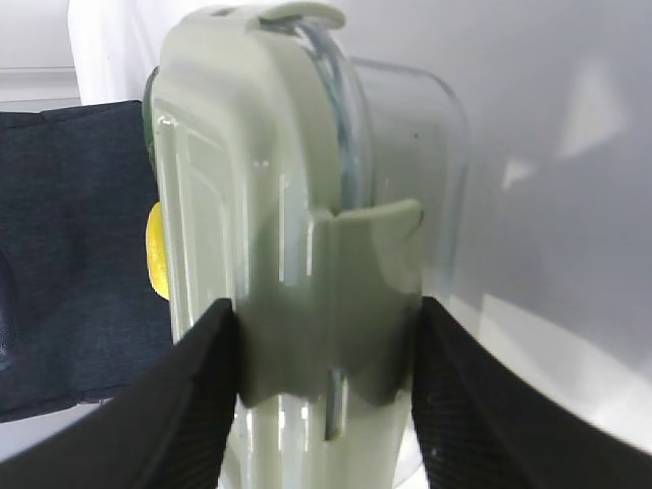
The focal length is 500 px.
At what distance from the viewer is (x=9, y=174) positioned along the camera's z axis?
352mm

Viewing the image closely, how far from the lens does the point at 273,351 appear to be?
0.099m

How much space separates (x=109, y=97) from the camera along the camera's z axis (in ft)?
1.916

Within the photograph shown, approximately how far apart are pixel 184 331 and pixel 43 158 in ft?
0.894

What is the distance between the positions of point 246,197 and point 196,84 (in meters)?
0.037

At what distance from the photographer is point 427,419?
0.344ft

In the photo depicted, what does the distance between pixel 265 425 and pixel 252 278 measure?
34 millimetres

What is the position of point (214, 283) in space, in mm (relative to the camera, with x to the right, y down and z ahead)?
(-30, 15, 132)

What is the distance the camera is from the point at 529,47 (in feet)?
0.358

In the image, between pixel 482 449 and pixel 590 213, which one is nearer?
pixel 482 449

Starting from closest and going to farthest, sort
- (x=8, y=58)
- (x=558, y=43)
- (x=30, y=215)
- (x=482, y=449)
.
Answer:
(x=482, y=449)
(x=558, y=43)
(x=30, y=215)
(x=8, y=58)

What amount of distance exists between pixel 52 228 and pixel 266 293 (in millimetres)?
312

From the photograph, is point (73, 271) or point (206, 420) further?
point (73, 271)

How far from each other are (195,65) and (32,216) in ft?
0.947

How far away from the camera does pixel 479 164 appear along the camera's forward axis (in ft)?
0.417

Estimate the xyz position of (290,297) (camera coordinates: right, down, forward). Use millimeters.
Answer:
(-7, 13, 91)

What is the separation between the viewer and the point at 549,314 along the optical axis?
0.383 ft

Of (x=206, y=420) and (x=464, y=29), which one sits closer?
(x=206, y=420)

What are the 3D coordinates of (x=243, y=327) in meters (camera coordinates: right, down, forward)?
(-0.018, 0.021, 0.105)

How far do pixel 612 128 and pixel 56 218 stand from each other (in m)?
0.355

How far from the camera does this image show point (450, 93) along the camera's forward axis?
131 millimetres

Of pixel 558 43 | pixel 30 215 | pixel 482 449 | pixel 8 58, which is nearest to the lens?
pixel 482 449

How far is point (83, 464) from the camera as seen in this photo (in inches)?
2.38
